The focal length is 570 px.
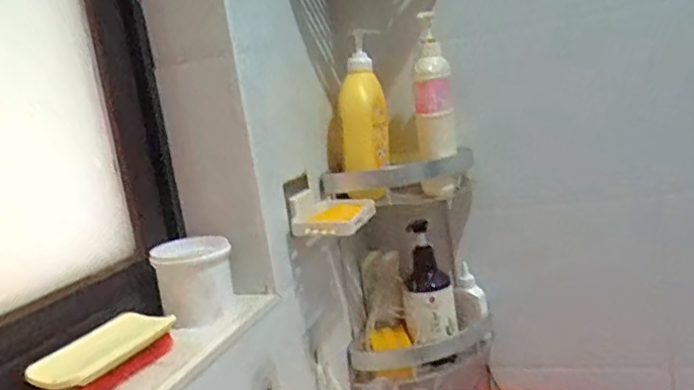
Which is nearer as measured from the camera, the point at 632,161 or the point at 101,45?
the point at 101,45

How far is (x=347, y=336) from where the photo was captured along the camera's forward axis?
920mm

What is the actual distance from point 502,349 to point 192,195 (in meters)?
0.605

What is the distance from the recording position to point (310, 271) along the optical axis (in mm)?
801

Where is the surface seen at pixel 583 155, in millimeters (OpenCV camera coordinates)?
(511, -86, 1240)

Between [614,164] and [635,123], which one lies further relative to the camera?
[614,164]

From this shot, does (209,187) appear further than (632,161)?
No

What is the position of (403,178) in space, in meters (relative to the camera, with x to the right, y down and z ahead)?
(0.081, -0.024, 0.832)

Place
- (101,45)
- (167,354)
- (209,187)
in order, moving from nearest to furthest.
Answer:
(167,354) < (101,45) < (209,187)

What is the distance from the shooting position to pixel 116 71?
65.7 cm

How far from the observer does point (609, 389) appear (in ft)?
3.245

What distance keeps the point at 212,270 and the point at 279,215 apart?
0.131m

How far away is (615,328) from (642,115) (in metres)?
0.358

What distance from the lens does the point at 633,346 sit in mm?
963

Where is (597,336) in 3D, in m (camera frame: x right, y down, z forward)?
(0.424, 0.241, 0.972)

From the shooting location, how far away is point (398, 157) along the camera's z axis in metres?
0.970

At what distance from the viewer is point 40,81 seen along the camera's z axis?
2.313 feet

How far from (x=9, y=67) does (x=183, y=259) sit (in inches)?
12.85

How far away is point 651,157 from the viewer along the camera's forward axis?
1027 mm

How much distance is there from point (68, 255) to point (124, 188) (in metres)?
0.094

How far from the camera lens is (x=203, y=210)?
2.425 feet

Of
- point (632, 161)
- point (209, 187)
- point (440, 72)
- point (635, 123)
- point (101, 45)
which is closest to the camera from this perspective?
point (101, 45)

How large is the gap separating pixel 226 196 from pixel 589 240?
0.627 meters
